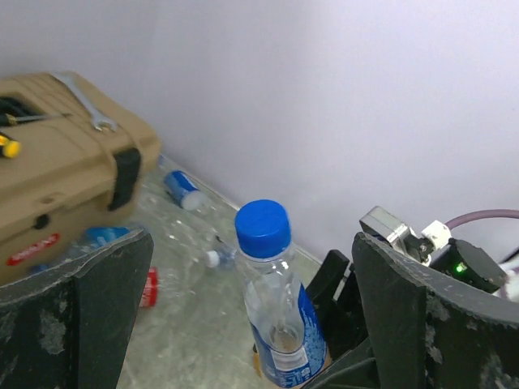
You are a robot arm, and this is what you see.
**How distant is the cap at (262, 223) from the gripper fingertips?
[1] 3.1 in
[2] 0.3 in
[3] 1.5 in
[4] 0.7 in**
3

